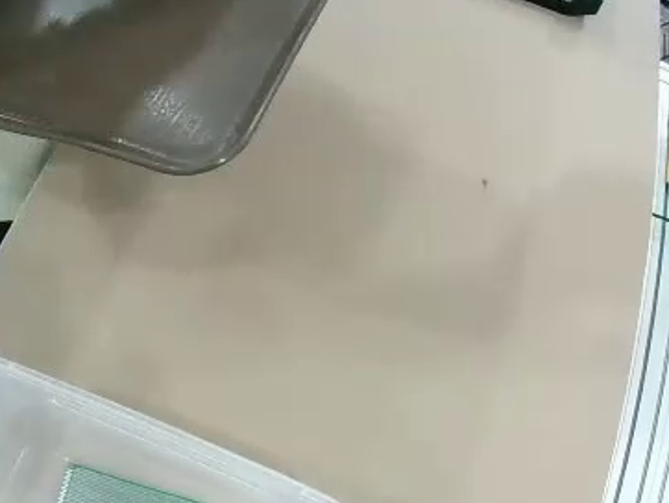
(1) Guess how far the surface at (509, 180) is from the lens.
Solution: Approximately 65.6 centimeters
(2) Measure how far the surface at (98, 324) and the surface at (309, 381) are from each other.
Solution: Approximately 19.0 centimeters
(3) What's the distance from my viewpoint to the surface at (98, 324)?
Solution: Approximately 55.0 centimeters
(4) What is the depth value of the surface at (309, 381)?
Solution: Approximately 54.8 centimeters
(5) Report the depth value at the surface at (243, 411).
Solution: Approximately 53.1 centimeters
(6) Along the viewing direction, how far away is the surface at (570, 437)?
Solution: Approximately 55.1 centimeters
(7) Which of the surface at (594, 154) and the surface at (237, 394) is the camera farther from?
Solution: The surface at (594, 154)
